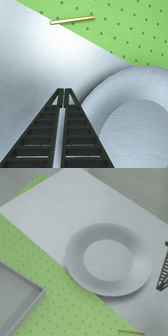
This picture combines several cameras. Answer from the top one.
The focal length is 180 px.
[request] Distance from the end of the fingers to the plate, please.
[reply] roughly 6.6 inches
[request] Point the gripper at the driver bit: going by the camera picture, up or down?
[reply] up
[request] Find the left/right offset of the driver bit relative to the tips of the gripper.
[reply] 0.2 inches right
